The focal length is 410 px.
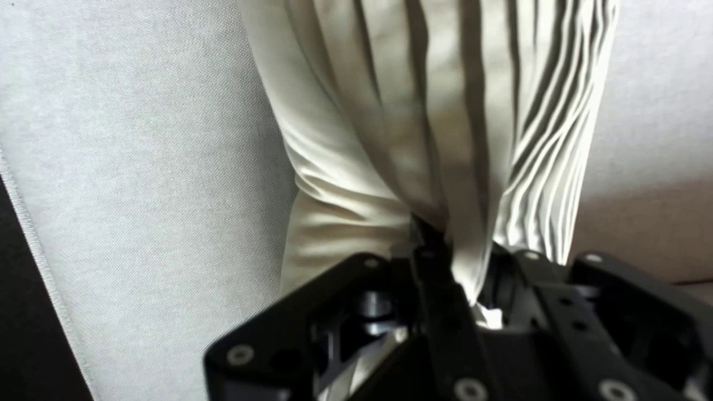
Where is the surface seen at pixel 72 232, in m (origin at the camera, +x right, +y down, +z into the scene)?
(-0.213, 0.024, 0.304)

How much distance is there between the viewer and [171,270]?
30.9cm

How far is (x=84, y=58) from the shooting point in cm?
27.1

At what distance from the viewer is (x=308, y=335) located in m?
0.09

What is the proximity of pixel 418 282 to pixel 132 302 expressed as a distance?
290 millimetres

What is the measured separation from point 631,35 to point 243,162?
13.05 inches

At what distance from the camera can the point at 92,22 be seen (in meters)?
0.27

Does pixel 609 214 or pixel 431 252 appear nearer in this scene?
pixel 431 252

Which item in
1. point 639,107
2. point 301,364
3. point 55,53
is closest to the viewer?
point 301,364

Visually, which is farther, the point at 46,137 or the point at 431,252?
the point at 46,137

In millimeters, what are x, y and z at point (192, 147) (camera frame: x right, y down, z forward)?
(-116, -37, 283)

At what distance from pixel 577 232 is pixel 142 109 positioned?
0.39m

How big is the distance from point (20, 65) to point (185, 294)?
0.19 meters

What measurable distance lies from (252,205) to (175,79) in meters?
0.10

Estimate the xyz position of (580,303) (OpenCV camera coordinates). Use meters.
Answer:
(0.052, 0.024, 0.096)

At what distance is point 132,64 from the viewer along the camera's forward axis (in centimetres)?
27.0

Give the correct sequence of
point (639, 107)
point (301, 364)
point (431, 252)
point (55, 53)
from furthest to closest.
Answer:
point (639, 107)
point (55, 53)
point (431, 252)
point (301, 364)

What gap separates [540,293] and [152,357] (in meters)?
0.33

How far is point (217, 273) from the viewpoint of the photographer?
31.0cm

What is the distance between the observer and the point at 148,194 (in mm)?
293

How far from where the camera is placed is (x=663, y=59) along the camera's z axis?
0.35 meters

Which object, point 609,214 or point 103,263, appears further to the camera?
point 609,214

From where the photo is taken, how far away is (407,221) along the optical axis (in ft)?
0.55
